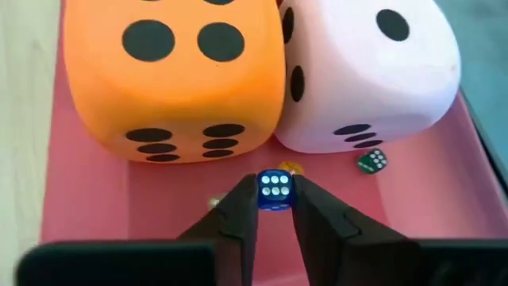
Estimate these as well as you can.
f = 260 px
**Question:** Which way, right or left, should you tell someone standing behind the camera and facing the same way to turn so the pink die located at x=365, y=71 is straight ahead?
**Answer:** Right

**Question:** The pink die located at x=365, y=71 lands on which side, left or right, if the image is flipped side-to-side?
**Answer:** Left

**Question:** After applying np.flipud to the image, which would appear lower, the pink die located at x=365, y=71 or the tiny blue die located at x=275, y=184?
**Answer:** The pink die

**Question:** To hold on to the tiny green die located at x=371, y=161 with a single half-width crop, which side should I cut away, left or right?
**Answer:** Left

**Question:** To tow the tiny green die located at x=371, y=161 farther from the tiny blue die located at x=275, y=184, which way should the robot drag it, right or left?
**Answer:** Right

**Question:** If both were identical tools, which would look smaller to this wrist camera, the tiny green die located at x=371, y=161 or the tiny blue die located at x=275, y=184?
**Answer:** The tiny green die

